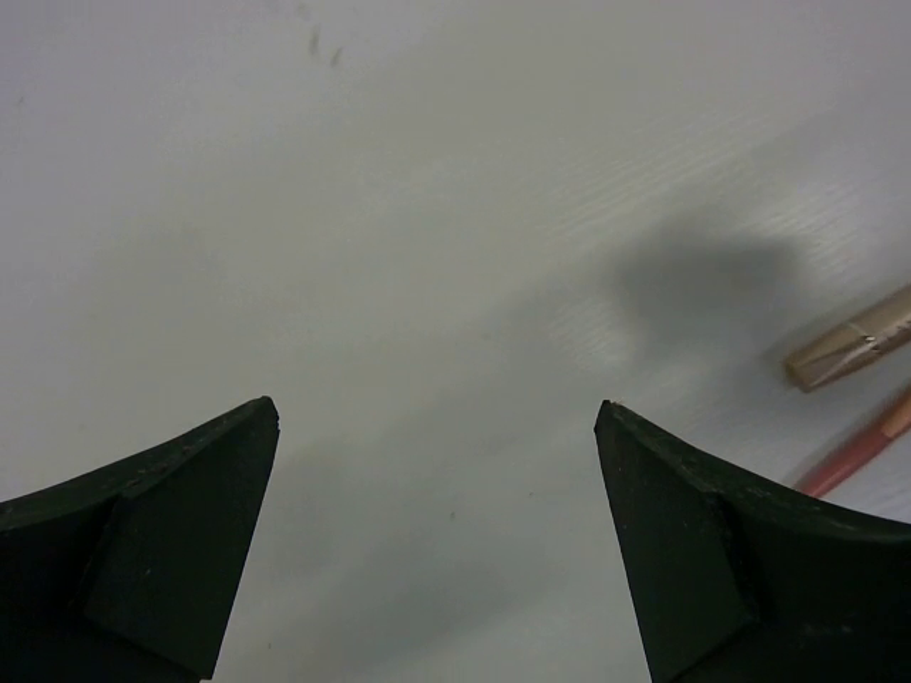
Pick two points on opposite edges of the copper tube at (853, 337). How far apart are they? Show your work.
Physical size ≈ 2.1 cm
Opposite edges: (844, 322), (868, 364)
Apparent size = √((868 - 844)² + (364 - 322)²) = 48 px
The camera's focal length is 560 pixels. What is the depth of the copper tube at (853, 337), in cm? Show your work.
Depth = focal length · physical size / apparent size = 560 · 2.1 / 48 = 24.5 cm
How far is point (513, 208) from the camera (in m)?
0.293
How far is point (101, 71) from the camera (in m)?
0.335
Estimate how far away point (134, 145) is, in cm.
32.9
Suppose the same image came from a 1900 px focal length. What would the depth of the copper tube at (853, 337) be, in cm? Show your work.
Depth = focal length · physical size / apparent size = 1900 · 2.1 / 48 = 83.1 cm
